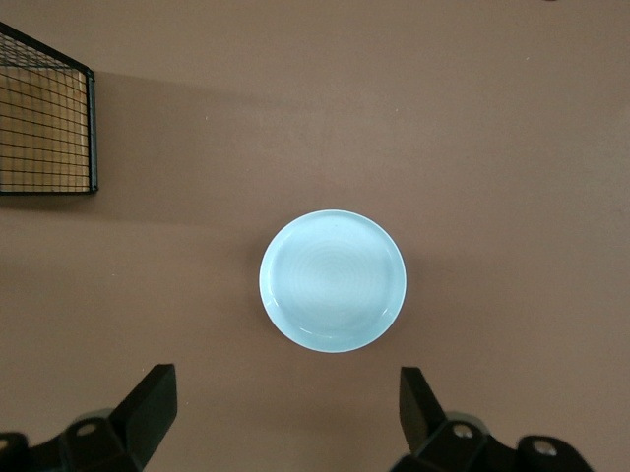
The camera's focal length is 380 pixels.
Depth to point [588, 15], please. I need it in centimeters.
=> 44.0 centimeters.
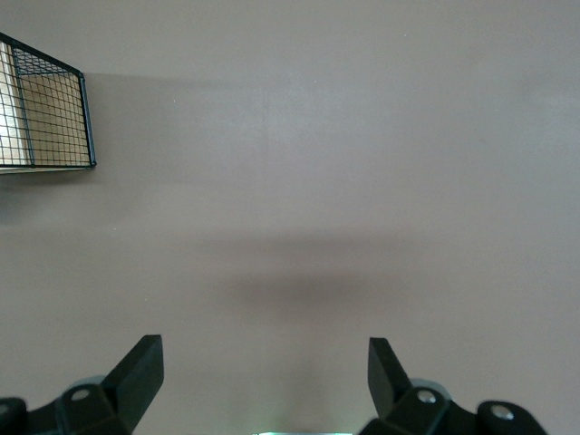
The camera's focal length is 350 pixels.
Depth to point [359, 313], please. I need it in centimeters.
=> 64.2 centimeters.
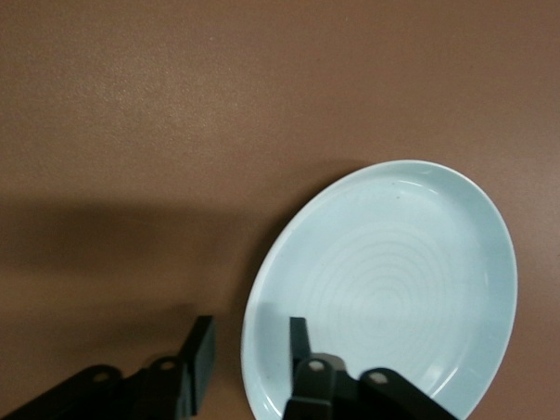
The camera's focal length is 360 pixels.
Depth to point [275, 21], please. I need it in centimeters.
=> 17.7 centimeters.
